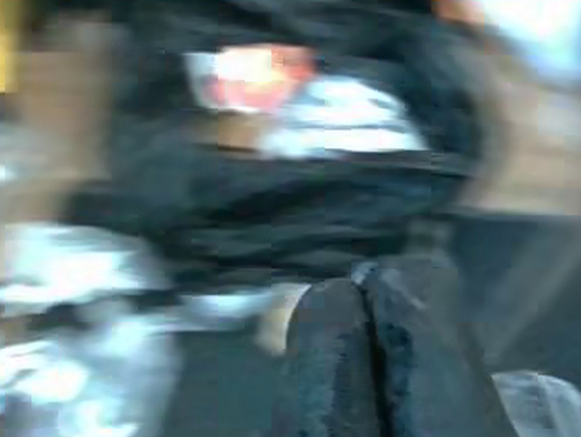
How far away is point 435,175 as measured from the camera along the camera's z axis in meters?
0.782

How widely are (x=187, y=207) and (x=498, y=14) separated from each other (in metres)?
0.656

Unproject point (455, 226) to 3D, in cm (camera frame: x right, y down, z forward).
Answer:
(23.6, 1.1, 93.8)

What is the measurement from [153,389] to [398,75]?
499 mm

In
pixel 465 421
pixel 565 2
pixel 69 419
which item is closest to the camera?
pixel 465 421

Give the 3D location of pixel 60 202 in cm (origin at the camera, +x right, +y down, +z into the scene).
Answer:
(-30.1, -2.1, 90.9)

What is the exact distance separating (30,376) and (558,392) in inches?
23.69

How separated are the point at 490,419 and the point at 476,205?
3.043 ft

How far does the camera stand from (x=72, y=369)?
2.598 ft

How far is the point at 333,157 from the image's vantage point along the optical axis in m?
0.791

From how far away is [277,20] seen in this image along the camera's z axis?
0.864 meters

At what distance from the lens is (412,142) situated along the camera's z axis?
844 mm

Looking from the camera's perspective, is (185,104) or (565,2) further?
(565,2)

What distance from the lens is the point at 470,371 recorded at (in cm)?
7.0

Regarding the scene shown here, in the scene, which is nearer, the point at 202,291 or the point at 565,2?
the point at 202,291

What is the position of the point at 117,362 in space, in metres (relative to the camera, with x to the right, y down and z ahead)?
(-0.196, 0.165, 0.795)

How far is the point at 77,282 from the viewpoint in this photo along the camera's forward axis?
33.18 inches

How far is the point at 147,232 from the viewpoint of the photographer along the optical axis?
28.73 inches

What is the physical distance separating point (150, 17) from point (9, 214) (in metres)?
0.319

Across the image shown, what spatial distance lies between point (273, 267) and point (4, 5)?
592mm

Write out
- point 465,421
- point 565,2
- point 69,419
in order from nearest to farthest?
point 465,421 < point 69,419 < point 565,2

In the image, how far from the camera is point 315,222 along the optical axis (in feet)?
2.638
